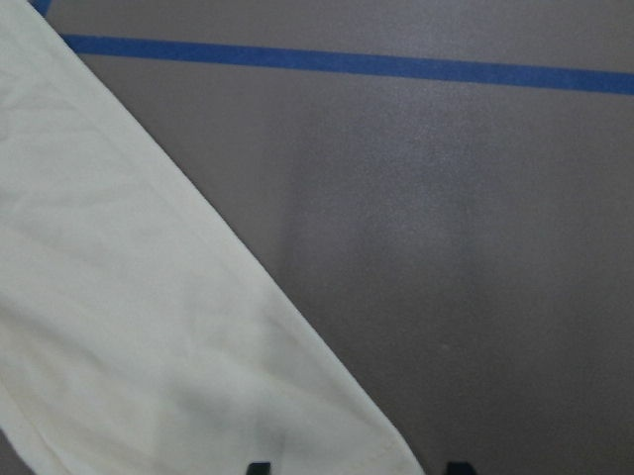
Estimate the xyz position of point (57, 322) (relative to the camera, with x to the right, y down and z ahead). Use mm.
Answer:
(-101, 33, 177)

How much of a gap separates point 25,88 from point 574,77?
243 mm

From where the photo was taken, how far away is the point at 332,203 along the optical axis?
0.598ft

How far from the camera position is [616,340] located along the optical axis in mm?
158

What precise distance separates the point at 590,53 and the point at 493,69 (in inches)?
1.60

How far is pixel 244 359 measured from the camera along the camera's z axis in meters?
0.17

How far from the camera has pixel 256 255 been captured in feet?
0.59

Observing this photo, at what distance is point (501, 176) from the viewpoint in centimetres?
17.9

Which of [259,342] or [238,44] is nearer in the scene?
[259,342]

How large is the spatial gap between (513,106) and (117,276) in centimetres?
17.3

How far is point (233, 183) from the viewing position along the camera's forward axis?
0.620 feet

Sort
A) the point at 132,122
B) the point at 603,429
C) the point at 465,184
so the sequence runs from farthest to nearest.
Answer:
the point at 132,122 → the point at 465,184 → the point at 603,429

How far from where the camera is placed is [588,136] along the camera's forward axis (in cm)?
18.0

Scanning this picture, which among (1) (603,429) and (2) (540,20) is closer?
(1) (603,429)

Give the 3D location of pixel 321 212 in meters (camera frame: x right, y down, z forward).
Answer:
(0.001, -0.009, 0.182)

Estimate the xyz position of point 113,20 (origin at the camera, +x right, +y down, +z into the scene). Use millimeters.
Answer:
(-99, -104, 220)

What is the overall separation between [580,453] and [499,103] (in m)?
0.13

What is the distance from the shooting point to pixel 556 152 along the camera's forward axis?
180 millimetres

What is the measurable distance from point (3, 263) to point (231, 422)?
0.376 feet

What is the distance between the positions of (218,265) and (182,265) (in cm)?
1.4

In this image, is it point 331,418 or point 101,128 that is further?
point 101,128

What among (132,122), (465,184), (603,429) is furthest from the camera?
(132,122)

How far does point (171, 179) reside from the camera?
190 millimetres
